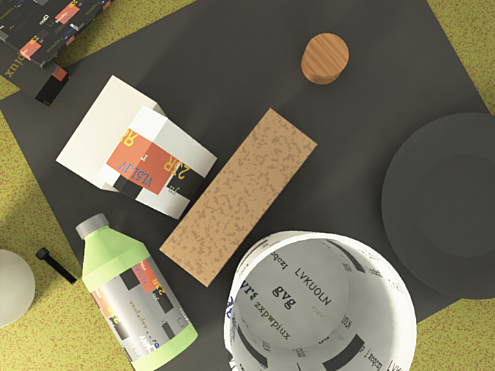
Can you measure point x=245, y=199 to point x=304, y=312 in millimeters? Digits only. 141
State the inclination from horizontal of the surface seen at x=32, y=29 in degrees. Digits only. 17
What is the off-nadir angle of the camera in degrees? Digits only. 4
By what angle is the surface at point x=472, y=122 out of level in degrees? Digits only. 26
